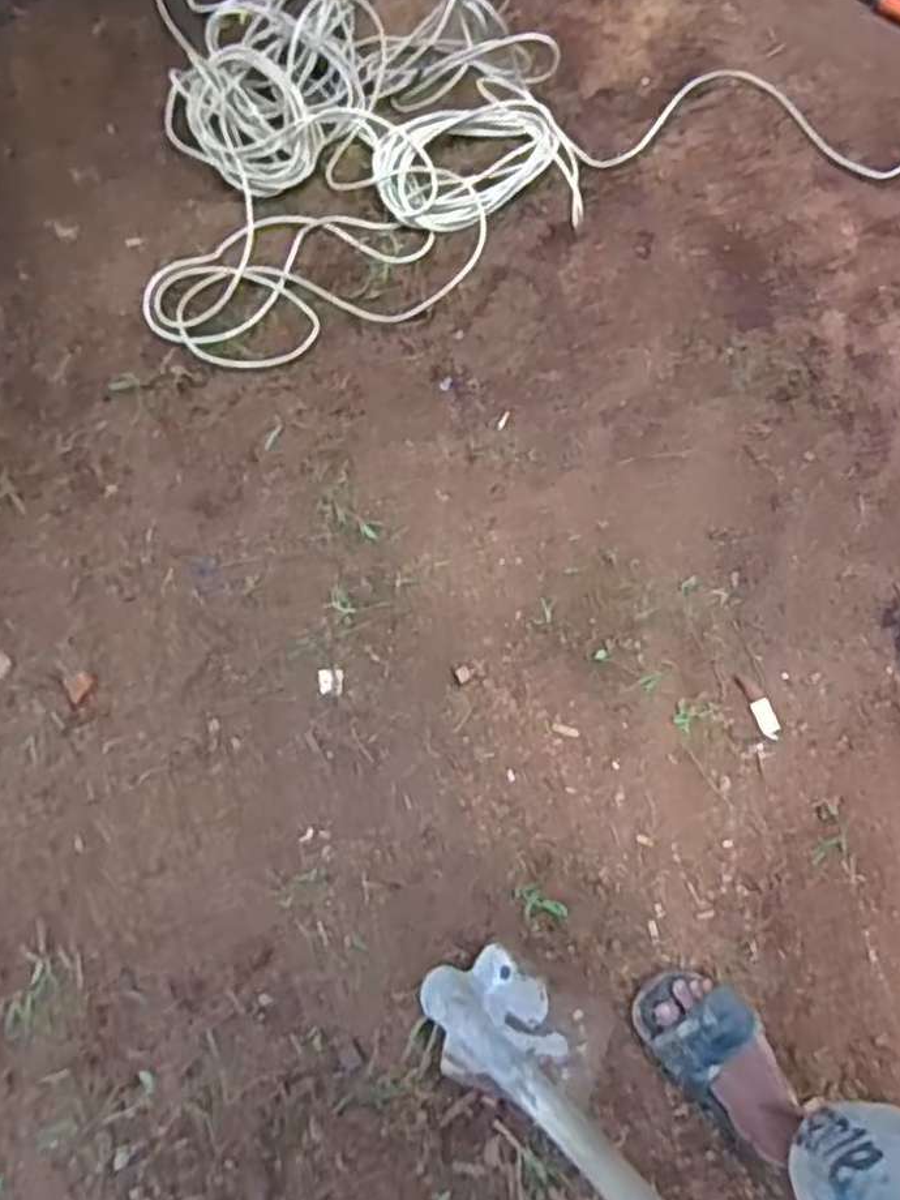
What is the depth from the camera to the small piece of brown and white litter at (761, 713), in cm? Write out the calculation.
Opposite edges: (745, 677), (775, 741)
True span parallel to the image plane ≈ 10.8 cm
Span in pixels = √((775 - 745)² + (741 - 677)²) = 71 px
Focal length ≈ 860 px
Depth = focal length × true span / span in pixels = 860 × 10.8 / 71 = 130.8 cm
